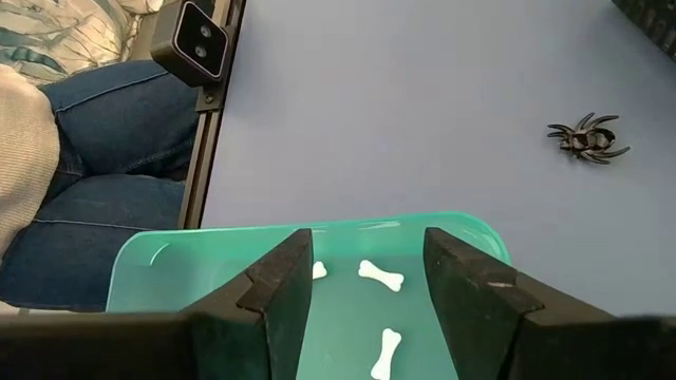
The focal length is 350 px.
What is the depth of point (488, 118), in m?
0.196
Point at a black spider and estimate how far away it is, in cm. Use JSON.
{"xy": [588, 137], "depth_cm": 17.2}
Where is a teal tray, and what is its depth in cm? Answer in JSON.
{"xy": [211, 263], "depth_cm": 22.6}
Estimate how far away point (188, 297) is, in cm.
22.0
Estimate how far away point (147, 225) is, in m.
0.379
